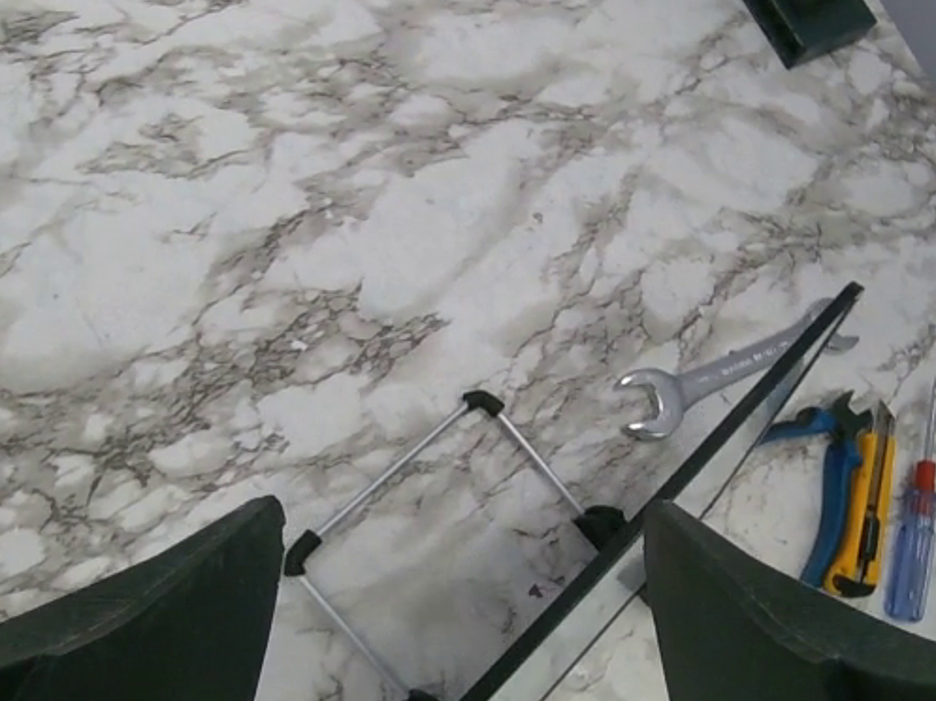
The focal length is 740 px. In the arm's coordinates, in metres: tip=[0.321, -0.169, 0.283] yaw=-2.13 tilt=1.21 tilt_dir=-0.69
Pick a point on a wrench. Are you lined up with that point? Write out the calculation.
Wrench: at (671, 391)
Where the gripper would land if lowered vertically: (318, 607)
Error right in the image ≈ 0.217 m
Error up in the image ≈ 0.143 m
Image right, in the arm's axes = (cos(yaw), sin(yaw)) = (cos(-2.13), sin(-2.13)) = (-0.531, -0.848)
Image up, in the arm's axes = (-sin(yaw), cos(yaw)) = (0.848, -0.531)
Move = error right × image right + error up × image up = 0.217 × (-0.531, -0.848) + 0.143 × (0.848, -0.531) = (0.006, -0.260) m
Goal = tip + move = (0.321, -0.169) + (0.006, -0.260) = (0.327, -0.429) m
Distance to move = √(0.006² + (-0.260)²) = 0.260 m
Lined up (within 0.02 m)? 0.260 ≥ 0.02, so no
